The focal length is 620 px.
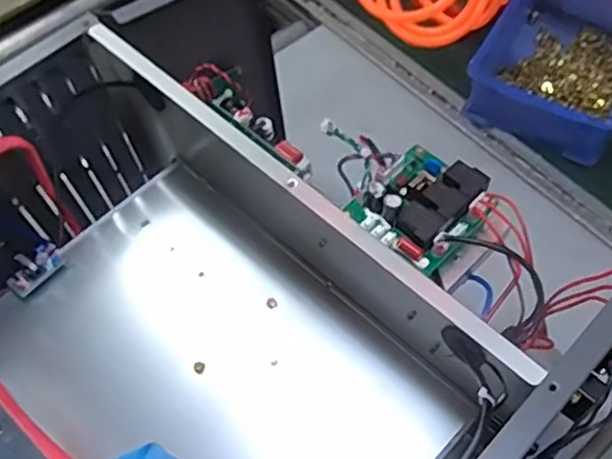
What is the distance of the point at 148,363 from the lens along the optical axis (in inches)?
25.69

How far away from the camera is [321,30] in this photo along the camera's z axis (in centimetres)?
105.9

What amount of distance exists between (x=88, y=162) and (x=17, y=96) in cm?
10.6

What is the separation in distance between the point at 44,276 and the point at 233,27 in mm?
320

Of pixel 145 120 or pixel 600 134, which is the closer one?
pixel 145 120

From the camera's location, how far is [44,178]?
0.622m

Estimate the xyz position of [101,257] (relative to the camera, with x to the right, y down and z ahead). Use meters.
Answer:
(-0.208, 0.032, 0.660)

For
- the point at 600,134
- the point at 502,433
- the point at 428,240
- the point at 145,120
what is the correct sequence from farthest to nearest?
the point at 600,134
the point at 145,120
the point at 428,240
the point at 502,433

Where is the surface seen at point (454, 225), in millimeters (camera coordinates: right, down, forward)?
(121, -2, 500)

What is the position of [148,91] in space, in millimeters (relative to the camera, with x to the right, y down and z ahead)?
(-149, -129, 635)

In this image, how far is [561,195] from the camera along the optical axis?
0.843 metres

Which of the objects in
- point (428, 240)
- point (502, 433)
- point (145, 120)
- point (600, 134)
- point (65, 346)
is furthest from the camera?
point (600, 134)

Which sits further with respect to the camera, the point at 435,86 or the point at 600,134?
the point at 435,86

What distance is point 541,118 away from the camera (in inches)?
33.18

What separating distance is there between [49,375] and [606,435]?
1.991 feet

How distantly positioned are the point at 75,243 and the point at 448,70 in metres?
0.628

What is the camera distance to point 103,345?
64.7 cm

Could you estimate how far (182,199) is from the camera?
0.680 metres

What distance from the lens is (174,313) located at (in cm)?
65.6

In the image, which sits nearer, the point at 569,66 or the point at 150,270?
the point at 150,270

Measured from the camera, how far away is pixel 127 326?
0.652 metres

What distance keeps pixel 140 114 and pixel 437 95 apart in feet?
1.533

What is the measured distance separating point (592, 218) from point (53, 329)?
26.24 inches
